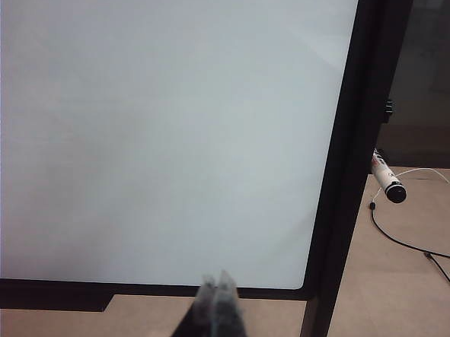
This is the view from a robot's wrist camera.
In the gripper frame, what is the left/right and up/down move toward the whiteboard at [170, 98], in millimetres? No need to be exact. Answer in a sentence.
It's 63 mm to the left and 34 mm down.

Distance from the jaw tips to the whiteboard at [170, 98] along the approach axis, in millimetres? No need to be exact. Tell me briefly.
Estimated 217 mm.

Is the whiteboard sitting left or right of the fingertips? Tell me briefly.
Left, as far as I can tell.

